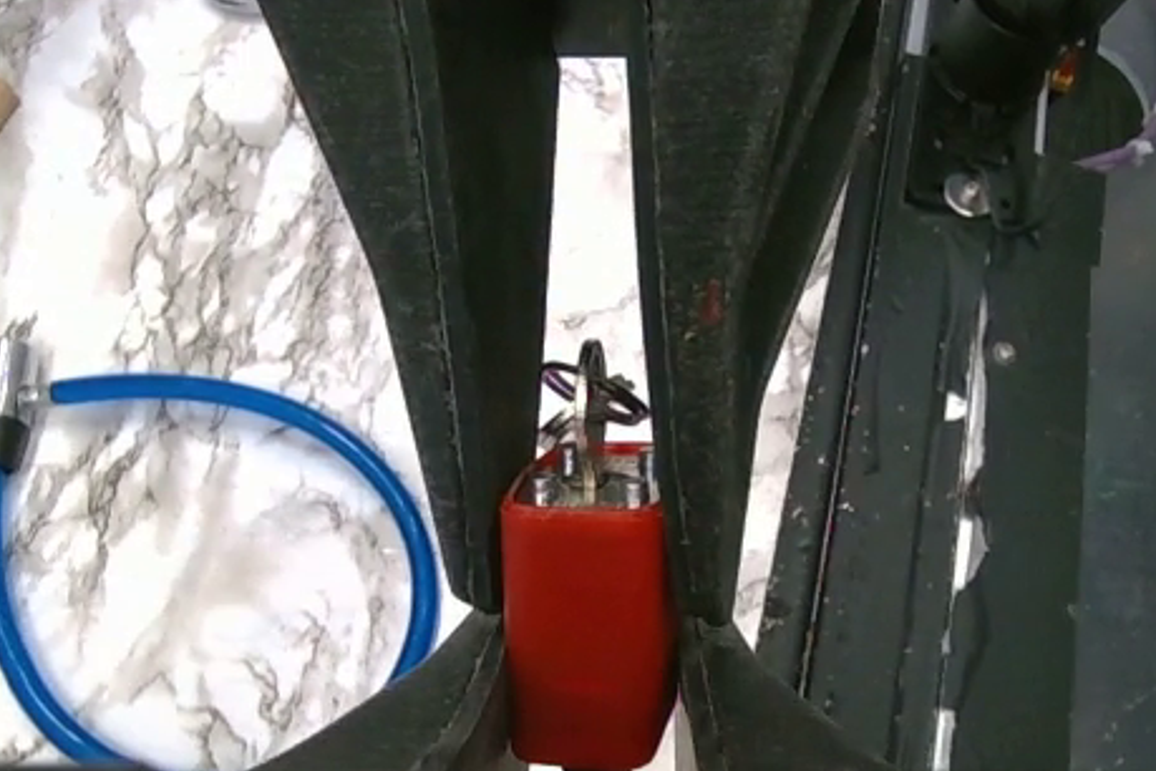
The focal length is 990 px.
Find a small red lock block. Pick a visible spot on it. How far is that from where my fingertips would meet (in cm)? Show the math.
Where the fingertips would meet: pixel (606, 607), depth ≈ 14.9 cm
Small red lock block: pixel (588, 621), depth ≈ 10.4 cm
Ahead = object depth − fingertip depth = 10.4 − 14.9 = -4.5 cm
Right of the fingertips ≈ 0.0 cm
Down from the fingertips ≈ -0.4 cm
Total distance = √(ahead² + right² + down²) = √((-4.5)² + 0.0² + (-0.4)²) = 4.5 cm
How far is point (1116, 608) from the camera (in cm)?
47.8
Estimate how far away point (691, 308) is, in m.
0.09
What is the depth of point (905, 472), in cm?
49.4
